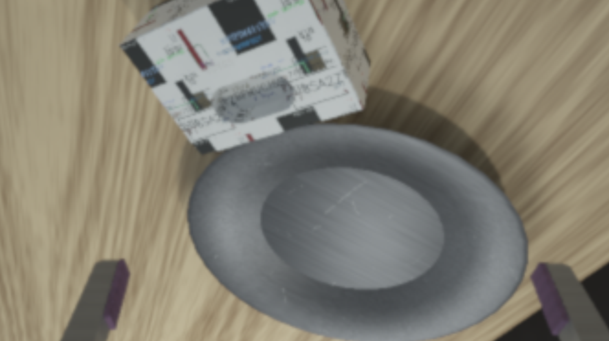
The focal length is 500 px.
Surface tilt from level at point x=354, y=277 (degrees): 0 deg
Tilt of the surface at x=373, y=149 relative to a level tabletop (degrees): 23 deg
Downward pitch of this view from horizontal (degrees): 46 deg
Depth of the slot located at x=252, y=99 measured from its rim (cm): 1.2 cm
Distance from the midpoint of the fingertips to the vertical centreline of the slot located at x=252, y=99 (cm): 5.5 cm
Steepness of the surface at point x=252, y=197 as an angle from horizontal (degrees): 22 deg
